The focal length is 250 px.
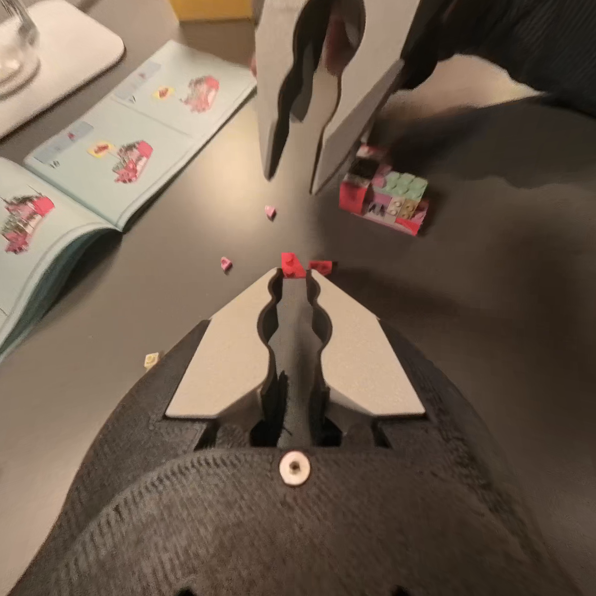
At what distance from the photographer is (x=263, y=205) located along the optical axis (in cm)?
19.8

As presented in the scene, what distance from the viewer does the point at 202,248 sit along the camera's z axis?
0.189m

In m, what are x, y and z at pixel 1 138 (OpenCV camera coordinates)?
(-0.281, -0.151, 0.236)

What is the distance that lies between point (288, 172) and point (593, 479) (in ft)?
0.877

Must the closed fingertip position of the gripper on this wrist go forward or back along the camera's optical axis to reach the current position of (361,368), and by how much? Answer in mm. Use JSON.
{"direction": "back", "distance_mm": 76}

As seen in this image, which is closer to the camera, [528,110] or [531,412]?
[531,412]

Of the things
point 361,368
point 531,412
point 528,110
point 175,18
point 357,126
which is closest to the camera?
point 361,368

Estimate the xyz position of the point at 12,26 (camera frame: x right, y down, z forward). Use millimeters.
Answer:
(-321, -305, 281)

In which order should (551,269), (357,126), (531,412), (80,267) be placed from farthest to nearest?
(80,267)
(551,269)
(531,412)
(357,126)

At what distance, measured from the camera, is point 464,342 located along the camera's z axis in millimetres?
157

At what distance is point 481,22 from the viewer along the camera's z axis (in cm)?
16.3

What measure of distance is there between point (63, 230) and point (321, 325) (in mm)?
193

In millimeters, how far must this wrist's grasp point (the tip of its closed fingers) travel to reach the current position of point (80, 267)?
169

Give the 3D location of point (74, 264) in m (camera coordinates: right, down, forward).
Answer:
(-0.160, -0.024, 0.179)

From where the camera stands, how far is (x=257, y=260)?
0.183 metres

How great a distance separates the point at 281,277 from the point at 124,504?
10.5 cm

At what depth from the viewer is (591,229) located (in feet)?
0.574

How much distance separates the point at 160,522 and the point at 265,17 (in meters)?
0.184

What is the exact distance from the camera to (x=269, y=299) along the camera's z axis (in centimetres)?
10.6

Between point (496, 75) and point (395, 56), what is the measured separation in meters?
0.202

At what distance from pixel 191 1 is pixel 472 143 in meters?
0.317

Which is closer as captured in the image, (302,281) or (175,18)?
(302,281)

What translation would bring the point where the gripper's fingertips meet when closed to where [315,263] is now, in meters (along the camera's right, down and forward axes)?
(0.012, -0.009, 0.022)

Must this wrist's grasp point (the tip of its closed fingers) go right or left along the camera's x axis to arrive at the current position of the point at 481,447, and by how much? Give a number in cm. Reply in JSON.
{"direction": "right", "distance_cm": 4.2}

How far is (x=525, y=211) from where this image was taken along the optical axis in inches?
7.19

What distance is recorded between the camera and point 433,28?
0.353 ft

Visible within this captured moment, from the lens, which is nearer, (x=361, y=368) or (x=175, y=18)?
(x=361, y=368)
